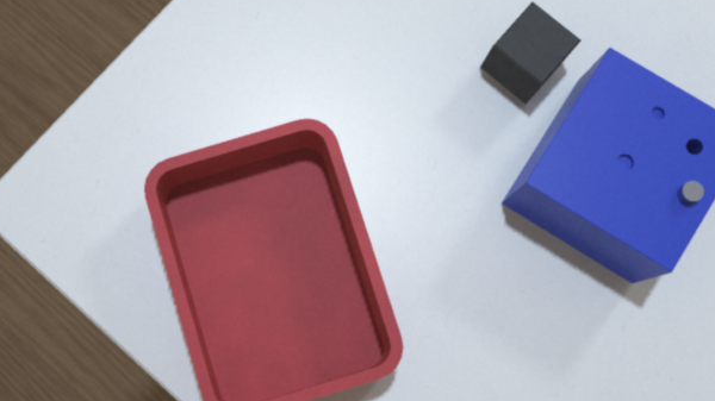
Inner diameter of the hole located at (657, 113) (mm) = 8
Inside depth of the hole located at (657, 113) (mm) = 3
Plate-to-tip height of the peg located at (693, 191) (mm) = 8
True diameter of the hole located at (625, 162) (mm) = 10
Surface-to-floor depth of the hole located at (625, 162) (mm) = 4
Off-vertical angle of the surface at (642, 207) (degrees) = 90
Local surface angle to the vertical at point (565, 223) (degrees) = 0
